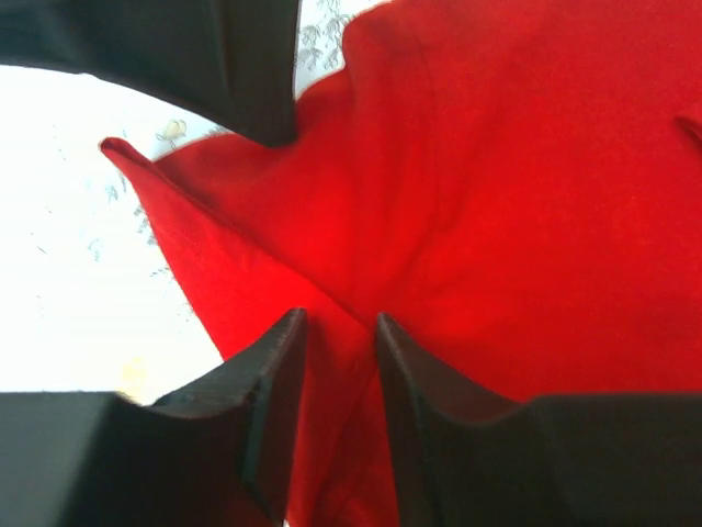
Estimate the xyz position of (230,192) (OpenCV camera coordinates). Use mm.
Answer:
(-47, -32, 183)

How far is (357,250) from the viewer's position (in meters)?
0.159

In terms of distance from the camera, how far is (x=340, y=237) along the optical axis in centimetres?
16.3

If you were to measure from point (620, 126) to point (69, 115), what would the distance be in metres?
0.271

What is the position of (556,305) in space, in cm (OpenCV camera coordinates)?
(6.6, 1.2, 13.3)

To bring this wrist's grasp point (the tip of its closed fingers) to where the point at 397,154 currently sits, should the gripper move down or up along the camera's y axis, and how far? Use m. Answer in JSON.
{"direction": "up", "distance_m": 0.060}

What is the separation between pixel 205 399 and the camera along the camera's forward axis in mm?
74

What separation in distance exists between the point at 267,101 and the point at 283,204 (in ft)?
0.131

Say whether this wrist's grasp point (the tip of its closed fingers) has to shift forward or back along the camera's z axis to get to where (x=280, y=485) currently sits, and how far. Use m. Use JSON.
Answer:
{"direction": "back", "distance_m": 0.060}

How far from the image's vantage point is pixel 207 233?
0.177 m

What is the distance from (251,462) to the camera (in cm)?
6.3

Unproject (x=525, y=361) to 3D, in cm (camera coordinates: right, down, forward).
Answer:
(5.7, 2.9, 13.3)

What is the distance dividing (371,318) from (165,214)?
101 mm

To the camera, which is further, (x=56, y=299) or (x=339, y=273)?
(x=56, y=299)

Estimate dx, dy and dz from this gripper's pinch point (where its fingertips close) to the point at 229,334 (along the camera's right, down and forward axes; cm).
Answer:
(-4.3, 0.8, 2.1)

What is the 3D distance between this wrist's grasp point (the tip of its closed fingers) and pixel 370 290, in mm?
16

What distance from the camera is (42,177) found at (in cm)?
24.2

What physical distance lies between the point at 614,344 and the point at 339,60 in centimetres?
14.8

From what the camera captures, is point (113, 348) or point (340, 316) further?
point (113, 348)

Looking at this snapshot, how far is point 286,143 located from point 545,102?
9.7cm

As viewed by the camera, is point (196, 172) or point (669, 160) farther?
point (196, 172)

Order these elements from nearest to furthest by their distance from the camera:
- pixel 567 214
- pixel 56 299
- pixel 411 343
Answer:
pixel 411 343 < pixel 567 214 < pixel 56 299

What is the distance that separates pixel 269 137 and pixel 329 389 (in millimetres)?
98

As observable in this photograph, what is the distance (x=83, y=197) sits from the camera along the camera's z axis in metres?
0.226

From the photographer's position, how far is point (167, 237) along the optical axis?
0.185 metres

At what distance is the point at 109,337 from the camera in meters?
0.201

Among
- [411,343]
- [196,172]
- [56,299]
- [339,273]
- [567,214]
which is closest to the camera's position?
[411,343]
